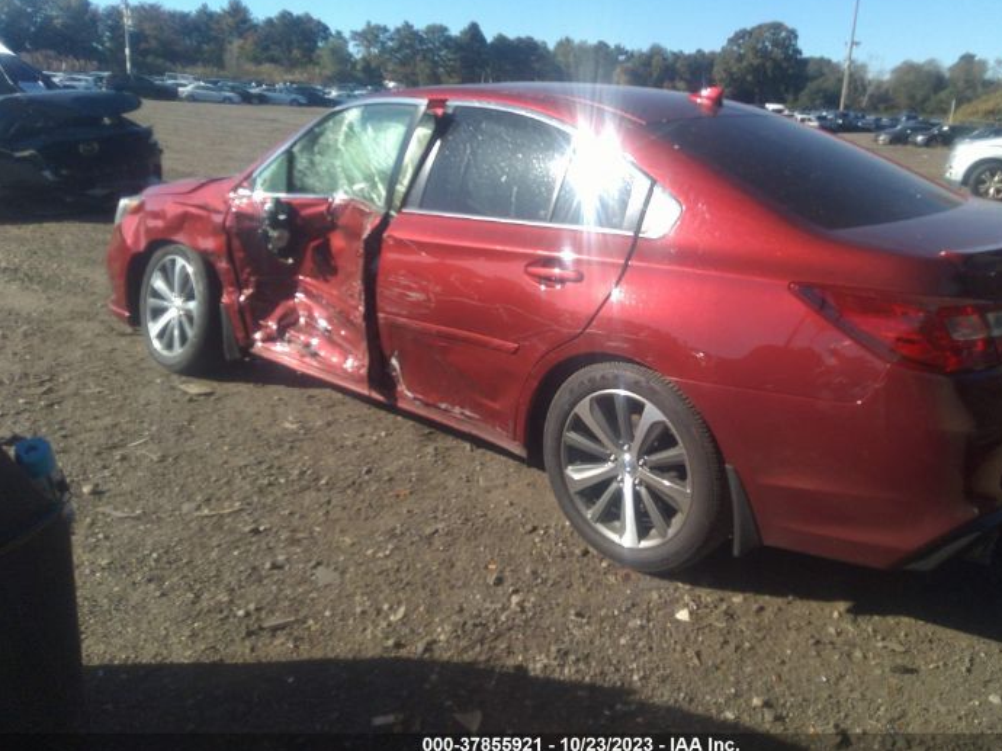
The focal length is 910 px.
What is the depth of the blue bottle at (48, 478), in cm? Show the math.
Opposite edges: (11, 444), (72, 513)
True span ≈ 20.2 cm
Span in the image = sqrt((72 - 11)^2 + (513 - 444)^2) = 92 px
Distance = focal length * true span / span in the image = 910 * 20.2 / 92 = 199.8 cm
